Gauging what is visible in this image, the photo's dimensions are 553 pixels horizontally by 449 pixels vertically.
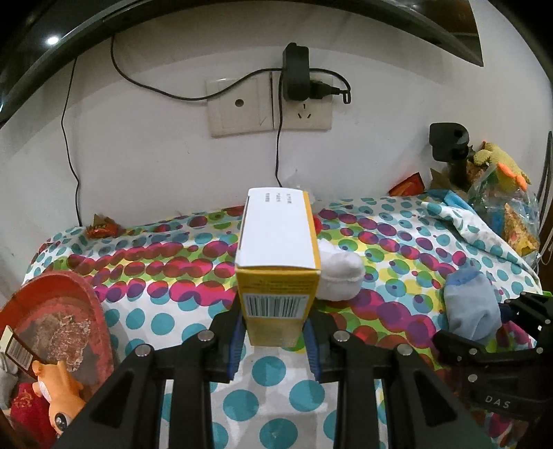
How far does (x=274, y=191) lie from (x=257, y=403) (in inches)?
5.30

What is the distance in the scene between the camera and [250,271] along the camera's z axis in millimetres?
68

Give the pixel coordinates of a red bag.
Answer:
(29, 406)

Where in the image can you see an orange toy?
[59,386]

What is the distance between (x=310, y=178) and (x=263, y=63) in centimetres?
18.5

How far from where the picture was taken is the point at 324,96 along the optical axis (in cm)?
23.7

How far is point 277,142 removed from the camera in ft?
0.89

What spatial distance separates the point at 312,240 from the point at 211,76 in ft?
0.85

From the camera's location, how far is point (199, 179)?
288 millimetres

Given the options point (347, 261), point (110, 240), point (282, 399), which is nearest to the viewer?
point (282, 399)

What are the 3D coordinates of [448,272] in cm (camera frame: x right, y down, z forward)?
(21.0, 4.1, 18.9)

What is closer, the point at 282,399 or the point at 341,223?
the point at 282,399

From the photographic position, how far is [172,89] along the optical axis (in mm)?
204

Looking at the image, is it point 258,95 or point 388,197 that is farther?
point 388,197

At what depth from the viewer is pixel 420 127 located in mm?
279

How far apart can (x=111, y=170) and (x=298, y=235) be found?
12.88 inches

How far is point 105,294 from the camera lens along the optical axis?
185mm

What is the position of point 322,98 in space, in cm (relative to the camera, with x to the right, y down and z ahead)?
(6.6, -18.8, 23.4)

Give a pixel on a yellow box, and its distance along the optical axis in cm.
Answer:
(277,242), 7.5 cm

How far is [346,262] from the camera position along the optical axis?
5.85 inches
